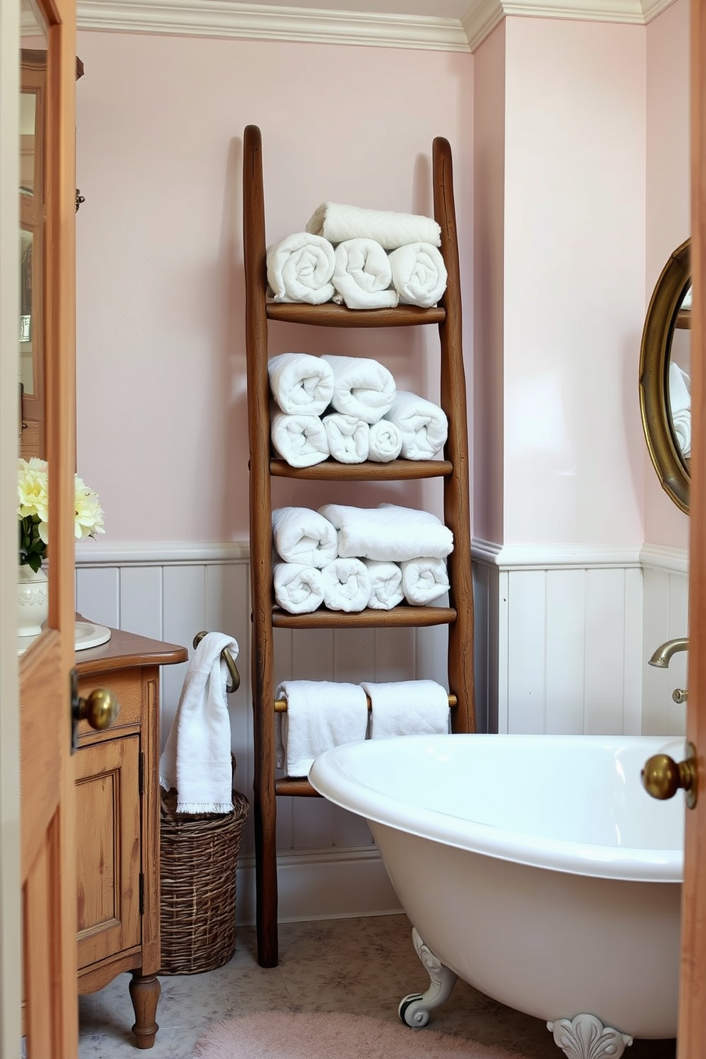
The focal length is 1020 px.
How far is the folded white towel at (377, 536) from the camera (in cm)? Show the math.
Opposite edges: (319, 510), (452, 549)
Physical size ≈ 34.0 cm
Size in the image = √((452 - 319)² + (549 - 510)²) = 139 px
Distance from the camera = focal length × physical size / size in the image = 1020 × 34.0 / 139 = 249.5 cm
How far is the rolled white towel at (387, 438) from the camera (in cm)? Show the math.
Opposite edges: (384, 419), (384, 463)
Physical size ≈ 10.8 cm
Size in the image = 463 - 419 = 44 px
Distance from the camera = focal length × physical size / size in the image = 1020 × 10.8 / 44 = 250.4 cm
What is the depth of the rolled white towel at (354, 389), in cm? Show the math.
Opposite edges: (321, 357), (387, 412)
Physical size ≈ 21.0 cm
Size in the image = √((387 - 321)² + (412 - 357)²) = 86 px
Distance from the camera = focal length × physical size / size in the image = 1020 × 21.0 / 86 = 249.1 cm
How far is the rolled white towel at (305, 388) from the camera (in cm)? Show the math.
Opposite edges: (269, 384), (334, 384)
Physical size ≈ 15.5 cm
Size in the image = 334 - 269 = 65 px
Distance from the camera = focal length × physical size / size in the image = 1020 × 15.5 / 65 = 243.2 cm
